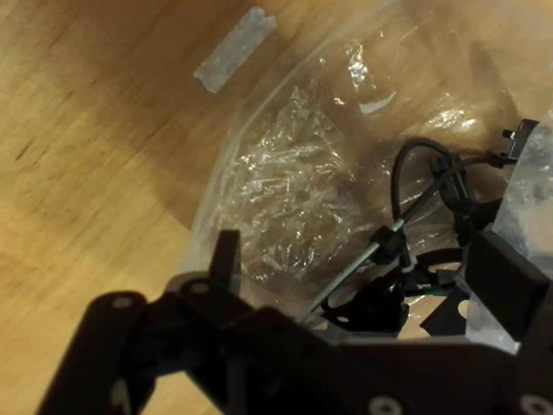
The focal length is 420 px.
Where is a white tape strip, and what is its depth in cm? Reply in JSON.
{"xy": [253, 27], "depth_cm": 19.0}
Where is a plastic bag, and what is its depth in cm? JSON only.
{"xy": [435, 71], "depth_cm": 22.3}
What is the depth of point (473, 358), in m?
0.091
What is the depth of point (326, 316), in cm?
27.2
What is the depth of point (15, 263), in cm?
21.2
